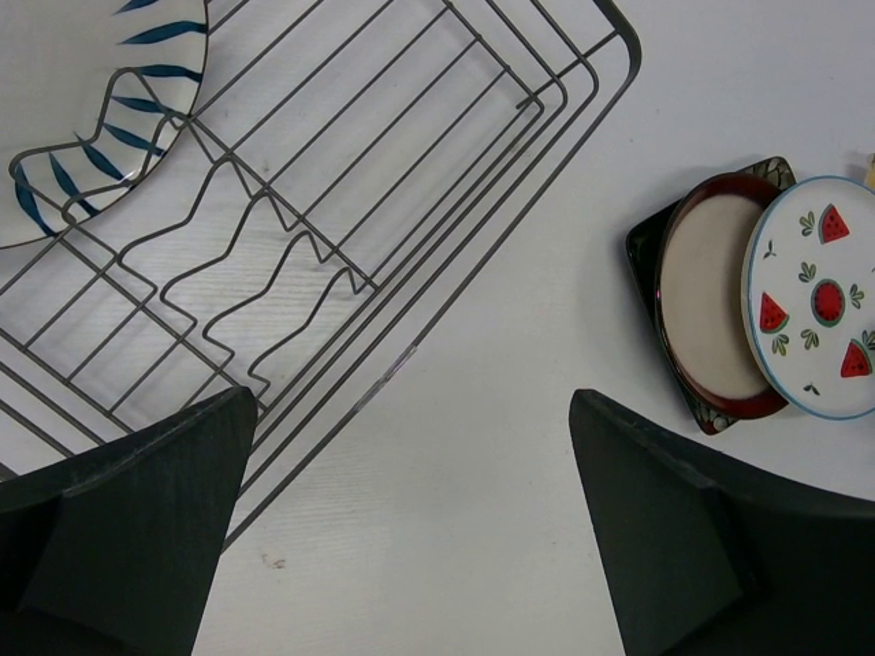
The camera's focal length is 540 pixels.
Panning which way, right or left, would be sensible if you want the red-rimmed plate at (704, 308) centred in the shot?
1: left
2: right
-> 2
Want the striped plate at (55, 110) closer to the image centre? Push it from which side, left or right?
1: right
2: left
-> 2
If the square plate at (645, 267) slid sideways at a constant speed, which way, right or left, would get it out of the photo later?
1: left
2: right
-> 1
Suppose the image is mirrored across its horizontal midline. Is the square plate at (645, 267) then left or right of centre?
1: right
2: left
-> 1
